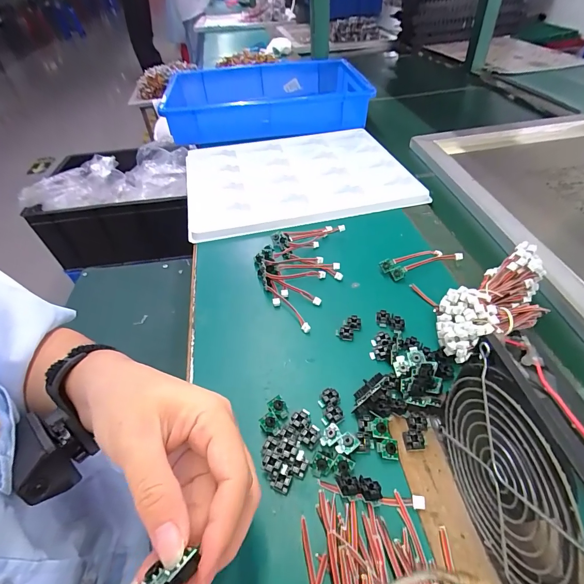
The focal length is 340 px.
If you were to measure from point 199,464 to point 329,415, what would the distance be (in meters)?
0.13

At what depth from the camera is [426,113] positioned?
969mm

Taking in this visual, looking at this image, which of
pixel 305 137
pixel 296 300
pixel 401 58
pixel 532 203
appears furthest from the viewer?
pixel 401 58

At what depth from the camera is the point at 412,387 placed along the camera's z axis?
29.4 cm

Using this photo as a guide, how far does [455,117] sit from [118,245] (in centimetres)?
110.3

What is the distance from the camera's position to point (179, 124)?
67.8 centimetres

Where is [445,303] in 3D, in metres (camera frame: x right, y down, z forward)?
(0.147, 0.011, 0.324)

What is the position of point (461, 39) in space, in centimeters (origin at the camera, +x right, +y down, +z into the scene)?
(68.0, -101.6, 136.4)

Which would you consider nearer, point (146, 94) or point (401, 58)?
point (401, 58)

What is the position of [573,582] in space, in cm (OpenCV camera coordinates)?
(14.9, 15.4, 18.0)

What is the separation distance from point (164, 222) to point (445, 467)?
3.310 ft

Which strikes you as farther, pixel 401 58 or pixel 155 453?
pixel 401 58

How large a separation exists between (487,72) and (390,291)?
1031mm

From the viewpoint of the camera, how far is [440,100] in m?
0.93

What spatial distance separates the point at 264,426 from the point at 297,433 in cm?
2.7

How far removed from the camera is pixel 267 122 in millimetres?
703

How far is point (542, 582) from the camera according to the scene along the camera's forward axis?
0.19 m

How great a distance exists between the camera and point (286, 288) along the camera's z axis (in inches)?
15.49

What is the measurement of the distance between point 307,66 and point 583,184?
700 mm

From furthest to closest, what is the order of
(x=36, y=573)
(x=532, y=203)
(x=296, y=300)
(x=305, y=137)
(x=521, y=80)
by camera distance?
(x=521, y=80) → (x=305, y=137) → (x=532, y=203) → (x=296, y=300) → (x=36, y=573)

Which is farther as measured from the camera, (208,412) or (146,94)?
(146,94)

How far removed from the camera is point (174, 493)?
0.15 meters

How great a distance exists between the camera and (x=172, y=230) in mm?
1060
